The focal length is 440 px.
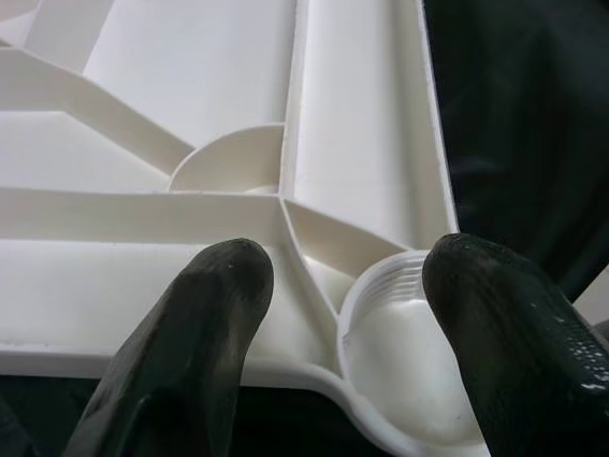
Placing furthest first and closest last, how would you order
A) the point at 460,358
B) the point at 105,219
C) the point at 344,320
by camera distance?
the point at 105,219 > the point at 344,320 > the point at 460,358

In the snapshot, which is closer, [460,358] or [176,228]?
[460,358]

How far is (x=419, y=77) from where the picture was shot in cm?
18.6

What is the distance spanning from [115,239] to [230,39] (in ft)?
0.382

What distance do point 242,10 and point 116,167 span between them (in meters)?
0.111

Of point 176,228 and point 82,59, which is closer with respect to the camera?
point 176,228

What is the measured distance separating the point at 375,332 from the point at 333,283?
0.024 metres

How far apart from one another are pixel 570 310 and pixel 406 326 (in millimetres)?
60

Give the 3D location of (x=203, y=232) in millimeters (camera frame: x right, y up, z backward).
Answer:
(-33, -1, -144)

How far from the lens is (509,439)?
0.065 meters

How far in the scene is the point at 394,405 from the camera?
10.7 cm

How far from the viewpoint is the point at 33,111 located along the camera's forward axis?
181 mm

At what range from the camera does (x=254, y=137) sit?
0.164 meters

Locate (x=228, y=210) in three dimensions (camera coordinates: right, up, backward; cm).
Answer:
(-2.5, 0.6, -14.2)

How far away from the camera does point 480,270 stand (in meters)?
0.075

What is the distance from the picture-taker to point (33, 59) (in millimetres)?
167

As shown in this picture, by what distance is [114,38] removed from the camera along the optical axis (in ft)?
0.704
